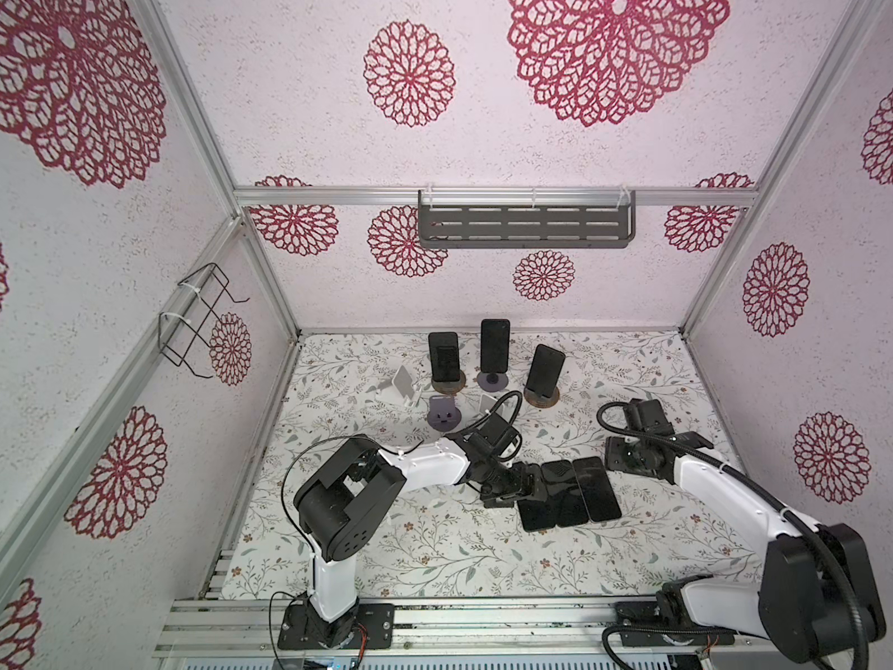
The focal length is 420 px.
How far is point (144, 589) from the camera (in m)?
0.72
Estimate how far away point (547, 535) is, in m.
0.87
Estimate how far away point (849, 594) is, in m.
0.38
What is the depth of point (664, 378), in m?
1.13
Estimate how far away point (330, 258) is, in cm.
109.1
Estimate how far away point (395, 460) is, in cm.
53.8
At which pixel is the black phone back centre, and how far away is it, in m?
(495, 333), 1.015 m
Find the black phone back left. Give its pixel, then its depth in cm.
(444, 348), 112.9 cm
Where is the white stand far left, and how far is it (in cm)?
(402, 381), 103.4 cm
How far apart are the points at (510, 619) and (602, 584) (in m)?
0.19
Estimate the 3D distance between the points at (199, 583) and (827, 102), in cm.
155.3
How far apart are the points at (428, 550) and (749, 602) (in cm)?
55.1
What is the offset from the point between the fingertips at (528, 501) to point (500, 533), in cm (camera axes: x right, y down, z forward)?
-6.0, 6.3, -1.5
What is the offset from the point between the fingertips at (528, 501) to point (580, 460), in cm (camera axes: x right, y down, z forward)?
13.4, -6.6, 9.4
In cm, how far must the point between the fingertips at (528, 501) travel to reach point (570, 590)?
18.0
